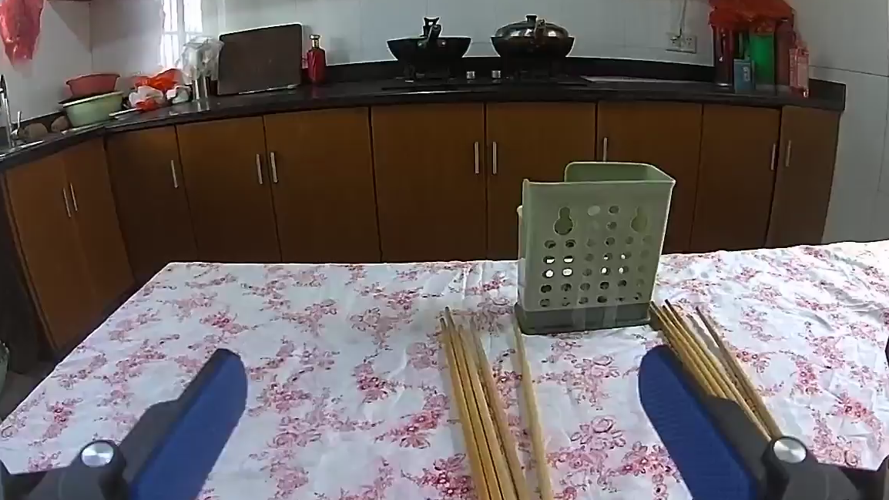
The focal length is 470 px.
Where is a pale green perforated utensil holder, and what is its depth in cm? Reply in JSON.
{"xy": [592, 250], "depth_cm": 39.0}
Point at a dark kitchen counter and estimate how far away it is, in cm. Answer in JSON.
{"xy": [525, 85], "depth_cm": 151.5}
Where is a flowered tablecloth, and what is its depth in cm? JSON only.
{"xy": [293, 304], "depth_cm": 47.5}
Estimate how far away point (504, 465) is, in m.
0.268
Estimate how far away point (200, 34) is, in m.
1.947
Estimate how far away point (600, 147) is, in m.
1.535
